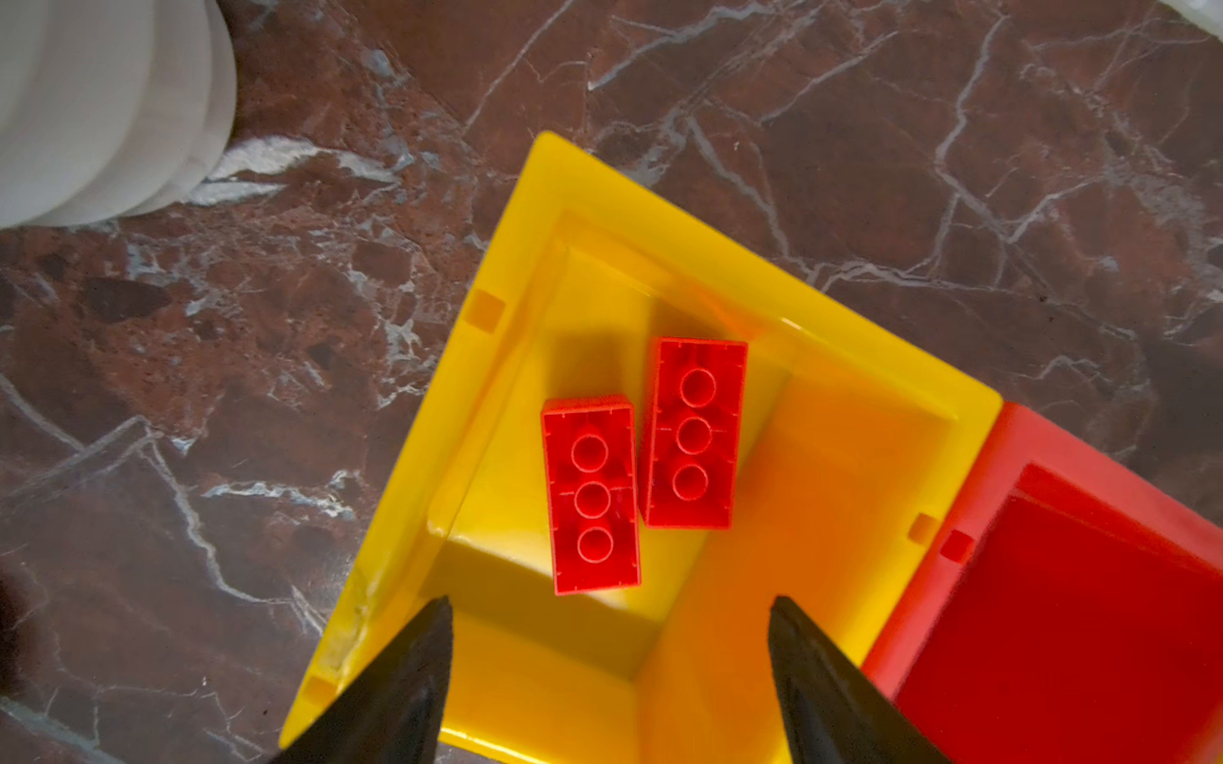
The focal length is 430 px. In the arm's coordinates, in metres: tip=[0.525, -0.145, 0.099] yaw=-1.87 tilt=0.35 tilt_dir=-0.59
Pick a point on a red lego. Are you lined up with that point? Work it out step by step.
Red lego: at (588, 428)
Where the gripper would land: (588, 514)
Gap right in the picture: about 0.001 m
Gap up in the picture: about 0.028 m
Picture right, in the arm's axes = (cos(yaw), sin(yaw)) = (cos(-1.87), sin(-1.87)) = (-0.295, -0.956)
Picture up, in the arm's axes = (-sin(yaw), cos(yaw)) = (0.956, -0.295)
Move = gap right * picture right + gap up * picture up = 0.001 * (-0.295, -0.956) + 0.028 * (0.956, -0.295) = (0.026, -0.009) m
Goal = tip + move = (0.525, -0.145) + (0.026, -0.009) = (0.551, -0.154) m
Distance to move = sqrt(0.026^2 + (-0.009)^2) = 0.028 m
Lined up (within 0.02 m)? 0.028 >= 0.02, so no
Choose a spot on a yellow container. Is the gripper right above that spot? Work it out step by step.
Yellow container: at (630, 675)
Where the gripper would land: (588, 514)
Gap right in the picture: about 0.020 m
Gap up in the picture: about -0.080 m
Picture right, in the arm's axes = (cos(yaw), sin(yaw)) = (cos(-1.87), sin(-1.87)) = (-0.295, -0.956)
Picture up, in the arm's axes = (-sin(yaw), cos(yaw)) = (0.956, -0.295)
Move = gap right * picture right + gap up * picture up = 0.020 * (-0.295, -0.956) + (-0.080) * (0.956, -0.295) = (-0.082, 0.004) m
Goal = tip + move = (0.525, -0.145) + (-0.082, 0.004) = (0.443, -0.141) m
Distance to move = sqrt((-0.082)^2 + 0.004^2) = 0.082 m
Lined up (within 0.02 m)? 0.082 >= 0.02, so no
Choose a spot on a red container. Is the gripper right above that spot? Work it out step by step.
Red container: at (1046, 650)
Where the gripper would land: (588, 514)
Gap right in the picture: about 0.176 m
Gap up in the picture: about -0.056 m
Picture right, in the arm's axes = (cos(yaw), sin(yaw)) = (cos(-1.87), sin(-1.87)) = (-0.295, -0.956)
Picture up, in the arm's axes = (-sin(yaw), cos(yaw)) = (0.956, -0.295)
Move = gap right * picture right + gap up * picture up = 0.176 * (-0.295, -0.956) + (-0.056) * (0.956, -0.295) = (-0.105, -0.152) m
Goal = tip + move = (0.525, -0.145) + (-0.105, -0.152) = (0.420, -0.297) m
Distance to move = sqrt((-0.105)^2 + (-0.152)^2) = 0.185 m
Lined up (within 0.02 m)? 0.185 >= 0.02, so no
